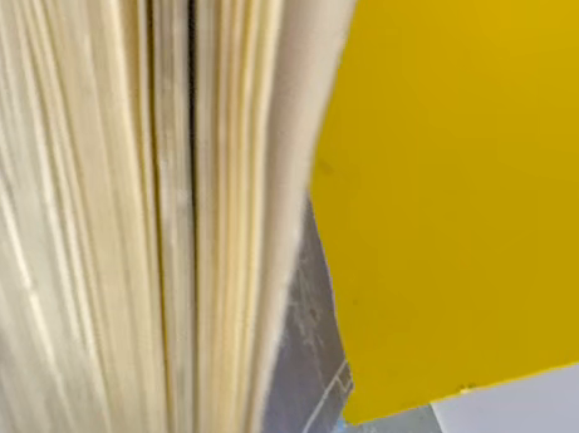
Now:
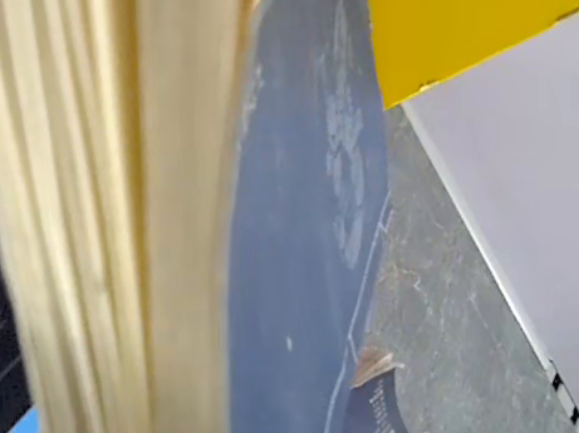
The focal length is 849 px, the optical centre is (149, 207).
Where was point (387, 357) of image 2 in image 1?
out of view
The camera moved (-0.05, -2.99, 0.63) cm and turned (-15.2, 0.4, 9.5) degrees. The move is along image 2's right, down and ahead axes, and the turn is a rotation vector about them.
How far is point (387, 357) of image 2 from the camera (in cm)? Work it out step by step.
Match in image 1: out of view, so can't triangulate
Estimated depth ≈ 47.4 cm
